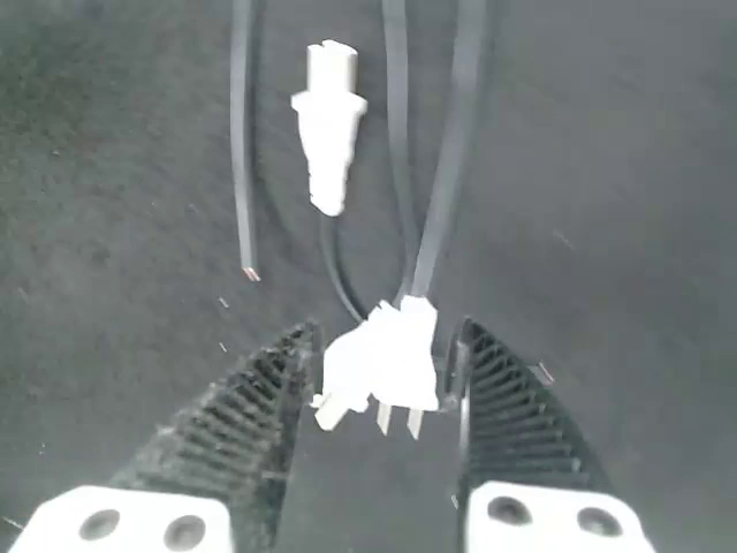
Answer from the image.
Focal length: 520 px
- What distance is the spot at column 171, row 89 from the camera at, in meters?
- It's about 0.176 meters away.
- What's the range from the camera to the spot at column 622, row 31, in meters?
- 0.173 meters, roughly.
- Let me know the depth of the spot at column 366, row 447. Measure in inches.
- That's 9.1 inches.
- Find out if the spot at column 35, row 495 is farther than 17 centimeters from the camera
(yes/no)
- yes
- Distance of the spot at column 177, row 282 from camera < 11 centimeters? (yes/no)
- no
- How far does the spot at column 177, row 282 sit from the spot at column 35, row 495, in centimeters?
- About 13.0 centimeters, straight-line.
